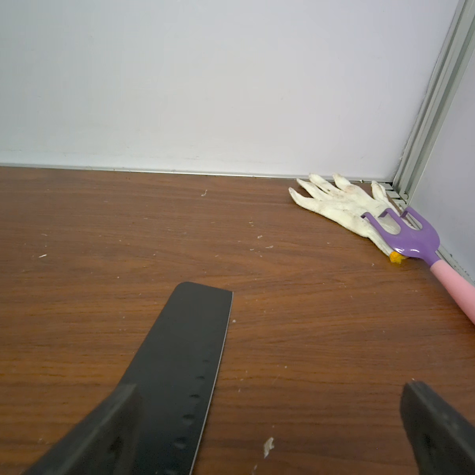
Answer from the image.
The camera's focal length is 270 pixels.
the purple-pink toy rake at (x=457, y=292) is the destination; in depth from the camera, the white glove at (x=337, y=206) goes closer
Pushing the white glove at (x=337, y=206) to the blade at (x=184, y=362) moves it, in depth from the camera, closer
To sit at the horizontal centre of the frame, the white glove at (x=337, y=206) should move left.
Compared with the purple-pink toy rake at (x=457, y=292), the white glove at (x=337, y=206) sits to the left in the photo.
The correct sideways move for the gripper to line up with the blade at (x=184, y=362) is to the left.
Considering only the image's vertical axis, the way the blade at (x=184, y=362) lies from the white glove at (x=337, y=206) is down.
